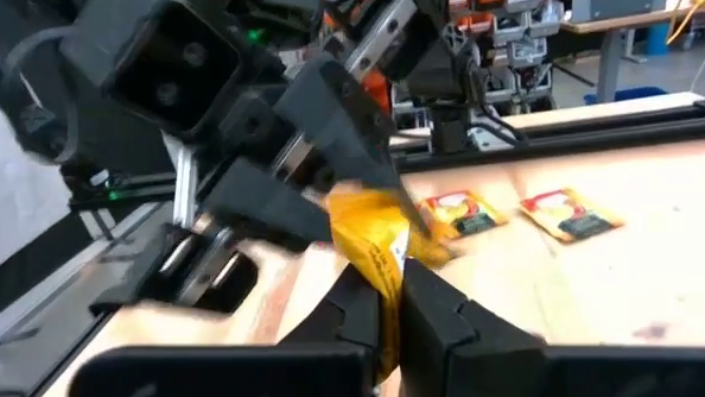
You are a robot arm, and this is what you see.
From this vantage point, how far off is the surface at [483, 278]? about 31.2 cm
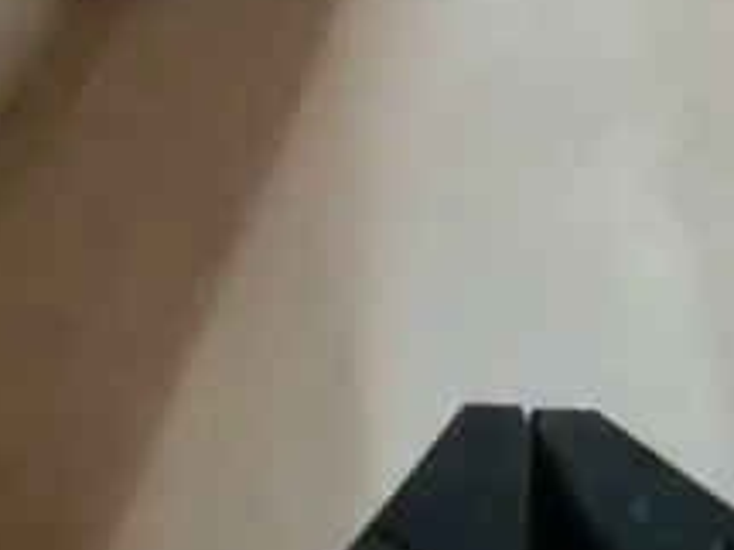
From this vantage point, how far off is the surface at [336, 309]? about 15.9 cm
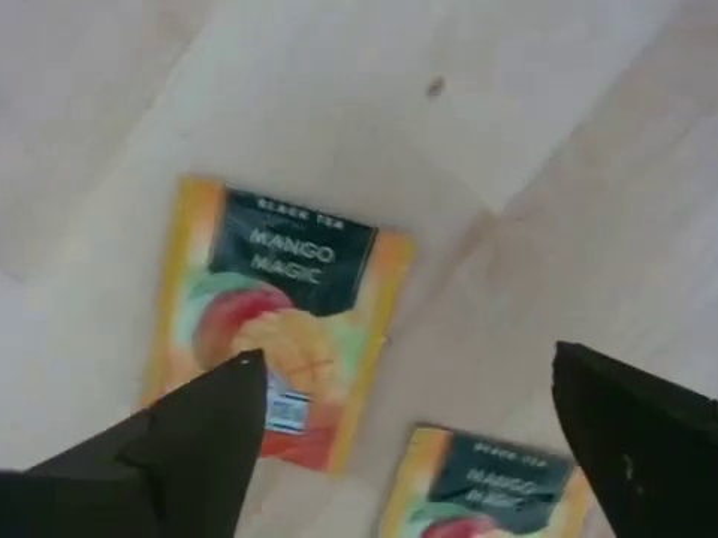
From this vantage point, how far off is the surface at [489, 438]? about 15.1 cm
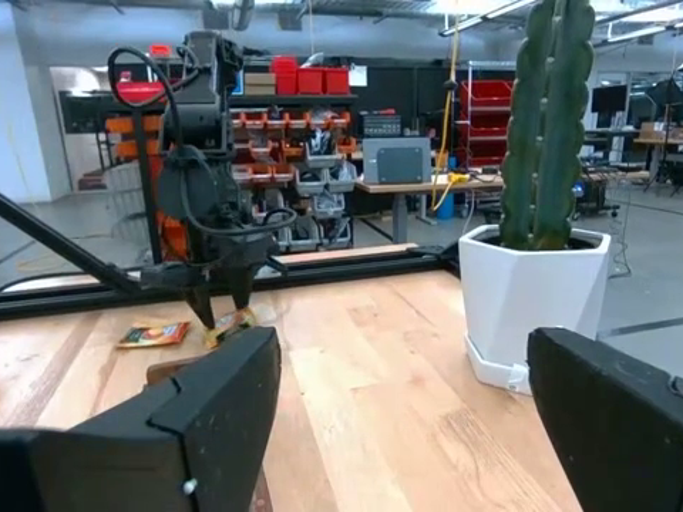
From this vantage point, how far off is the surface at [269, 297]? about 68.7 cm
